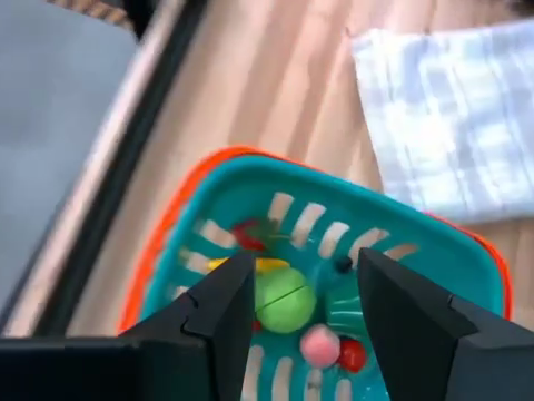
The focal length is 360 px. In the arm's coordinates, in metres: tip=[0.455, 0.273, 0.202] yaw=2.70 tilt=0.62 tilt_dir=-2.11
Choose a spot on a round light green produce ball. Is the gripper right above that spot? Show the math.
Round light green produce ball: pixel (286, 300)
Going straight down, the gripper lands at: (279, 288)
Error right in the image ~ 0.006 m
Error up in the image ~ -0.008 m
Image right, in the arm's axes = (cos(yaw), sin(yaw)) = (cos(2.70), sin(2.70)) = (-0.904, 0.427)
Image up, in the arm's axes = (-sin(yaw), cos(yaw)) = (-0.427, -0.904)
Move = error right * image right + error up * image up = 0.006 * (-0.904, 0.427) + (-0.008) * (-0.427, -0.904) = (-0.002, 0.010) m
New position = tip + move = (0.455, 0.273) + (-0.002, 0.010) = (0.453, 0.283) m
Distance to move = sqrt((-0.002)**2 + 0.010**2) = 0.010 m
Lined up (within 0.02 m)? 0.010 < 0.02, so yes
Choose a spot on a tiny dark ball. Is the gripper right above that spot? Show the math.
Tiny dark ball: pixel (343, 262)
Going straight down, the gripper lands at: (279, 288)
Error right in the image ~ 0.058 m
Error up in the image ~ 0.024 m
Image right, in the arm's axes = (cos(yaw), sin(yaw)) = (cos(2.70), sin(2.70)) = (-0.904, 0.427)
Image up, in the arm's axes = (-sin(yaw), cos(yaw)) = (-0.427, -0.904)
Move = error right * image right + error up * image up = 0.058 * (-0.904, 0.427) + 0.024 * (-0.427, -0.904) = (-0.063, 0.003) m
New position = tip + move = (0.455, 0.273) + (-0.063, 0.003) = (0.392, 0.276) m
Distance to move = sqrt((-0.063)**2 + 0.003**2) = 0.063 m
Lined up (within 0.02 m)? 0.063 >= 0.02, so no
